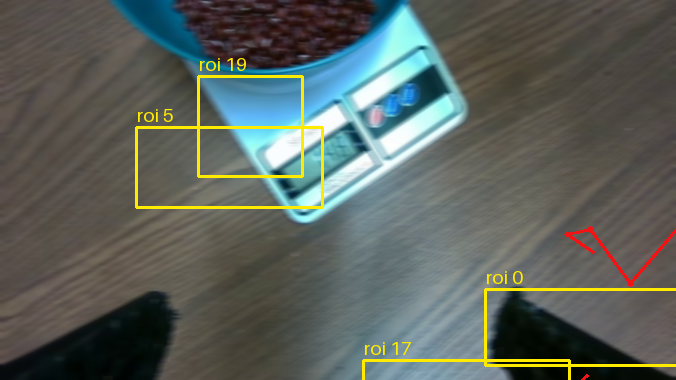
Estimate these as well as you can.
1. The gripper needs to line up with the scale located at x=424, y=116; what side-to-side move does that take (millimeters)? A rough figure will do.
62 to the right
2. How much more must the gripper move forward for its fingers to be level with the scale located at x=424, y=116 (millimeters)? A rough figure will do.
180
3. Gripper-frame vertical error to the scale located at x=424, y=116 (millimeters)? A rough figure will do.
11 up
